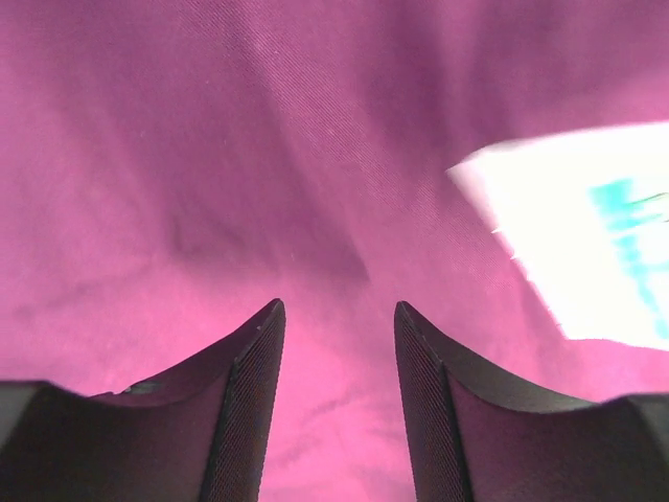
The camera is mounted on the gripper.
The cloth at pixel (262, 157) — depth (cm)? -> 13.3 cm, roughly.
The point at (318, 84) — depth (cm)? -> 12.2 cm, roughly.
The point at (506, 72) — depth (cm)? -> 12.8 cm, roughly.
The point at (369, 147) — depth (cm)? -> 13.6 cm, roughly.
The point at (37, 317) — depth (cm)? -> 15.4 cm, roughly.
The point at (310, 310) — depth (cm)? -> 17.3 cm, roughly.
